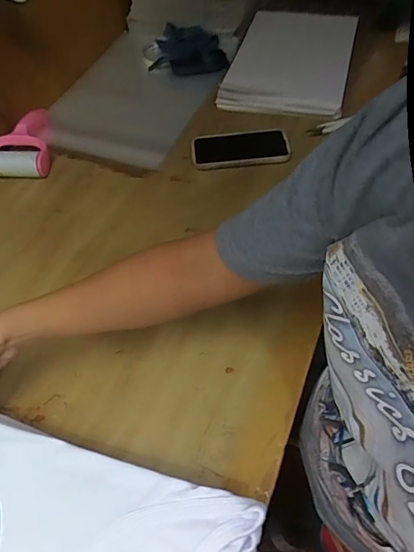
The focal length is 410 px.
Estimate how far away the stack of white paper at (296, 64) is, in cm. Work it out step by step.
Edge pixels: (219, 85), (346, 85)
Actual span across the view: about 25.1 cm
Span in the image = 346 - 219 = 127 px
Depth = focal length * actual span / span in the image = 410 * 25.1 / 127 = 81.0 cm
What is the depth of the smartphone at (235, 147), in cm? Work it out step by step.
Edge pixels: (192, 154), (289, 145)
Actual span across the view: about 16.4 cm
Span in the image = sqrt((289 - 192)^2 + (154 - 145)^2) = 97 px
Depth = focal length * actual span / span in the image = 410 * 16.4 / 97 = 69.3 cm
